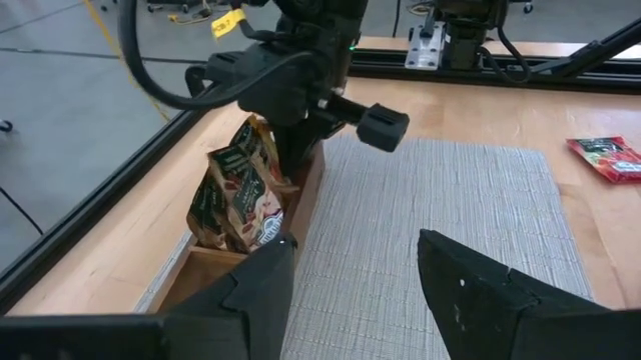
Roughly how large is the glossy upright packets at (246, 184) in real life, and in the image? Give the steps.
Actual size ~ 10.7 cm
Endpoints: (214, 248), (271, 136)
Size in pixels = sqrt((271 - 214)**2 + (248 - 136)**2) = 126 px
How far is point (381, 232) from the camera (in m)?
0.306
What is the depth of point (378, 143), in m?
0.244
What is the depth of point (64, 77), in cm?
270.0
